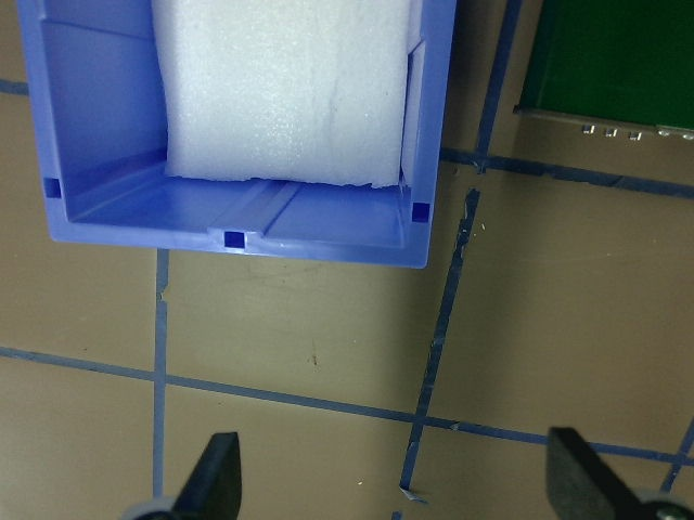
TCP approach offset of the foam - 19.4 centimeters
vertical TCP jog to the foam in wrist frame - up 15.4 centimeters
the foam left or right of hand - left
